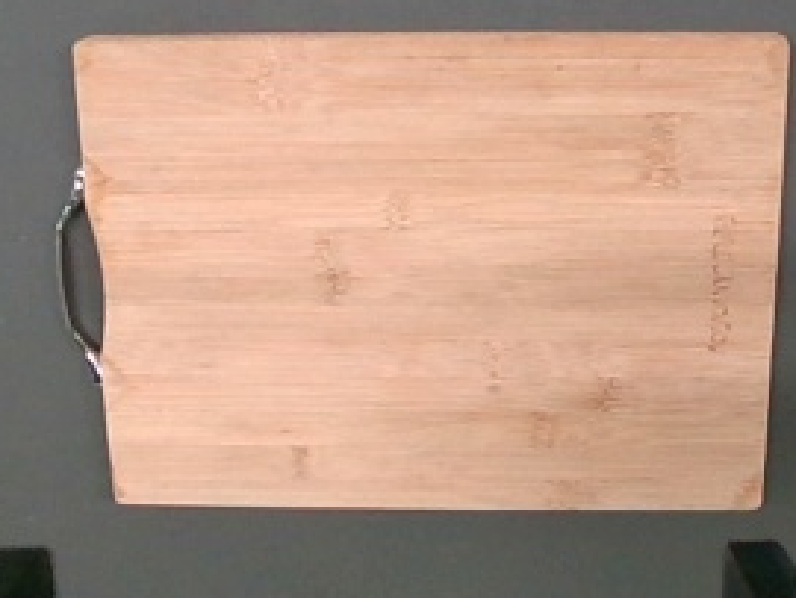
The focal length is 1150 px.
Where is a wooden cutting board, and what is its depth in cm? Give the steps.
Pixel: (420, 269)
Endpoints: (104, 272), (773, 272)
Apparent span = 773 - 104 = 669 px
Physical span ≈ 32.4 cm
Distance = focal length × physical span / apparent span = 1150 × 32.4 / 669 = 55.7 cm
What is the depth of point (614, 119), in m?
0.531
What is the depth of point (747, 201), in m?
0.537
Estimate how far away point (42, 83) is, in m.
0.545
